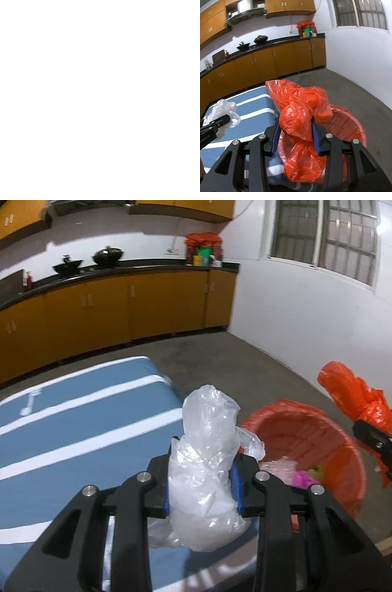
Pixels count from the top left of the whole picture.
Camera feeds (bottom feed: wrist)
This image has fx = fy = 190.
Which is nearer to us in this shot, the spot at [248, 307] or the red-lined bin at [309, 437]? the red-lined bin at [309, 437]
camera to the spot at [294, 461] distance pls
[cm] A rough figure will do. 43 cm
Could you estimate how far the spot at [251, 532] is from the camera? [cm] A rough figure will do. 19 cm
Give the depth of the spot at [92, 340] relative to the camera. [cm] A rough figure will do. 143 cm
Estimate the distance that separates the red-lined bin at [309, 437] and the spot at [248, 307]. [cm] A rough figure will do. 176 cm
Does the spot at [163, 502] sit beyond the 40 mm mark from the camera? yes
